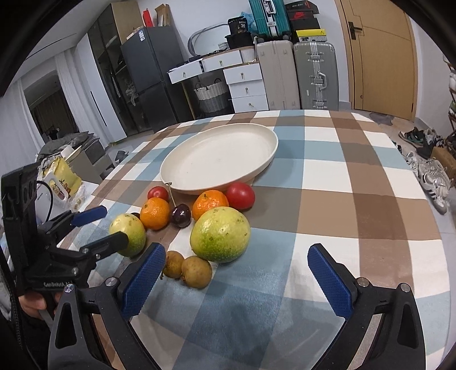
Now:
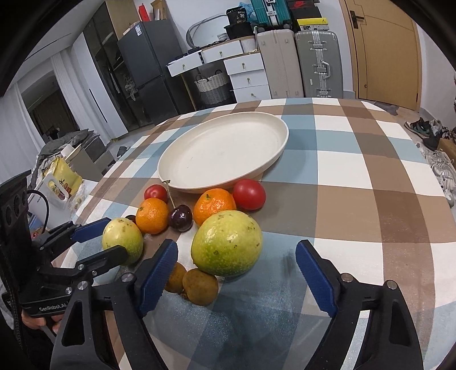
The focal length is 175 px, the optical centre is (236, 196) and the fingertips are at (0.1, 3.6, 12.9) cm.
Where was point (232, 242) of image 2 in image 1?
[224, 230]
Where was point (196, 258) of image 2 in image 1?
[194, 244]
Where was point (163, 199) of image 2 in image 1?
[165, 199]
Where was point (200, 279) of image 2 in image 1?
[196, 264]
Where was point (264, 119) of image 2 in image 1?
[257, 130]
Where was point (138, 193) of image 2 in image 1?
[141, 194]
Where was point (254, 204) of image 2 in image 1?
[244, 204]
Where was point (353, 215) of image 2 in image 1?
[332, 214]
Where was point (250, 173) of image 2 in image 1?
[243, 178]
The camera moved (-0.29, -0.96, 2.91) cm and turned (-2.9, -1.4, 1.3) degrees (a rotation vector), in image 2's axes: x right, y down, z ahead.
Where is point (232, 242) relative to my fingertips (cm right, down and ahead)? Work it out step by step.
Match in image 1: (224, 230)
Lens distortion: small
Without the rotation = (224, 230) rotated by (2.9, 1.4, -1.3) degrees = (229, 221)
Disparity in y = 221 - 242 = -21 px
Pixels from centre = 221 - 196 = 25 px
Depth = (focal length × move down - pixels from centre × move ahead) / disparity = (175 × (-0.96) - 25 × 2.91) / (-21) = (-168 - 72.75) / (-21) = -240.75 / (-21) = 11.5 cm
Right of the camera = (x - centre x) × depth / focal length = (232 - 236) × 11.5 / 175 = -0.3 cm
Down from the camera = (y - centre y) × depth / focal length = (242 - 196) × 11.5 / 175 = 3.0 cm
Offset = (right, down, depth) - fingertips = (-0.3, 3.0, 11.5) - (0.1, 3.6, 12.9) = (-0.4, -0.6, -1.4) cm
Between the fingers? yes
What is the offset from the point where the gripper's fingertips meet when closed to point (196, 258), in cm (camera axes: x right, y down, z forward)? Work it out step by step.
Match in image 1: (194, 244)
Lens distortion: small
Without the rotation = (194, 244) rotated by (2.9, 1.4, -1.3) degrees = (200, 235)
Disparity in y = 235 - 258 = -23 px
Pixels from centre = 235 - 196 = 39 px
Depth = (focal length × move down - pixels from centre × move ahead) / disparity = (175 × (-0.96) - 39 × 2.91) / (-23) = (-168 - 113.49) / (-23) = -281.49 / (-23) = 12.2 cm
Right of the camera ≈ -3.0 cm
Down from the camera ≈ 4.6 cm
Offset = (right, down, depth) - fingertips = (-3.0, 4.6, 12.2) - (0.1, 3.6, 12.9) = (-3.1, 1.0, -0.7) cm
Between the fingers? maybe
